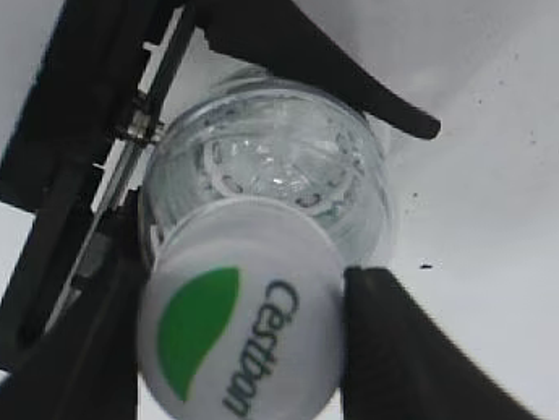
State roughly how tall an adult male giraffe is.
About 5 to 5.5 metres
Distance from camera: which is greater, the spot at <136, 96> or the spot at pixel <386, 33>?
The farther one is the spot at pixel <386, 33>.
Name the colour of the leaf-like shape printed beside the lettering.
Green
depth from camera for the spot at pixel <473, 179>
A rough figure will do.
Maybe 0.28m.
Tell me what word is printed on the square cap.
The cap is round rather than square, and the word on it is "Cestbon".
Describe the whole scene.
A clear, transparent bottle with a white cap marked "Cestbon" is seen from above, close to the camera. Black gripper parts and a thin metal rod surround it, and a pale surface with a few small dark specks lies behind.
